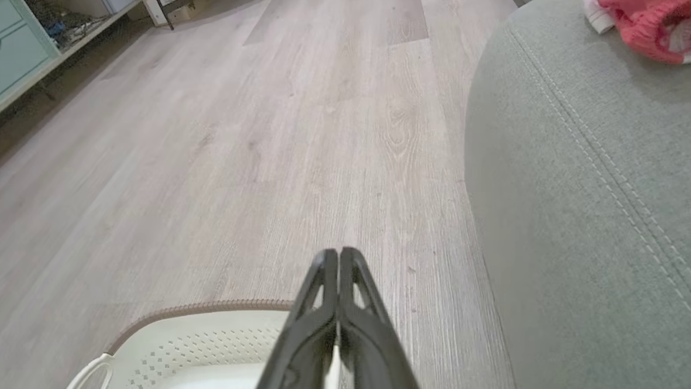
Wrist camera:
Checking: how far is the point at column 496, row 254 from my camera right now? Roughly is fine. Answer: 376 mm
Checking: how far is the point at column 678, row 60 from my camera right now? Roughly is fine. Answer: 245 mm
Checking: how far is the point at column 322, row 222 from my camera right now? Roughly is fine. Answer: 768 mm
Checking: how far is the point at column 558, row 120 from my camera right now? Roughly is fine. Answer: 296 mm
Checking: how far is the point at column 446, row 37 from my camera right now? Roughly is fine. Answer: 1243 mm
